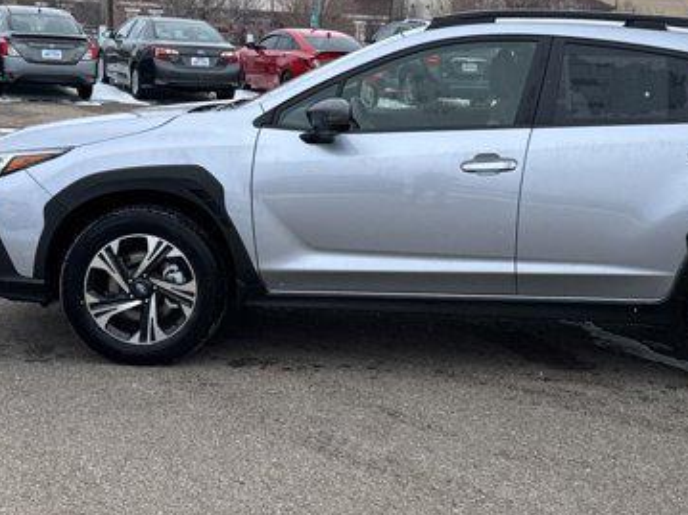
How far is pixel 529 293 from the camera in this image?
5.09 metres

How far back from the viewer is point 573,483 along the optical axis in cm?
404

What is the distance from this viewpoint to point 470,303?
5.13 metres

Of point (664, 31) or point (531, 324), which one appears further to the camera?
point (531, 324)

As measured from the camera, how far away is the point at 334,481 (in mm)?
4017

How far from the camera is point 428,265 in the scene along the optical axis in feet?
16.7

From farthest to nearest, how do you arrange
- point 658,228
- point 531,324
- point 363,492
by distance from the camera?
1. point 531,324
2. point 658,228
3. point 363,492

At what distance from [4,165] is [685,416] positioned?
3.33 metres

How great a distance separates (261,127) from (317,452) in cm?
163

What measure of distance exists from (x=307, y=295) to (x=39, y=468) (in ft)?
5.14

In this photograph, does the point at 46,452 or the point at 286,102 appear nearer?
the point at 46,452

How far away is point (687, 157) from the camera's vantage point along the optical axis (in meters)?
4.91

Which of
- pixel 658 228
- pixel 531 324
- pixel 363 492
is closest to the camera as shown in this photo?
pixel 363 492

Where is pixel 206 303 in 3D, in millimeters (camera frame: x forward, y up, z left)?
(5173, -210, 635)

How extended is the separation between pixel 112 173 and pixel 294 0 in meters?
54.2

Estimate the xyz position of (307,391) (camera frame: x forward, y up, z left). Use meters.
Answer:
(5.00, -0.60, 0.16)

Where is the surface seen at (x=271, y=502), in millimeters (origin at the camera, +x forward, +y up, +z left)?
(3831, -833, 245)

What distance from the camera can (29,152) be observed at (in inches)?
208

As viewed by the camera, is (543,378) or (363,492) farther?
(543,378)

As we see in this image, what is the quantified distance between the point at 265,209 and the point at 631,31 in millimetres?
1922

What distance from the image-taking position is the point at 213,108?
5.52m

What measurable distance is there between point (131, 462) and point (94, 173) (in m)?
1.55

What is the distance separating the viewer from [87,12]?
66706 mm
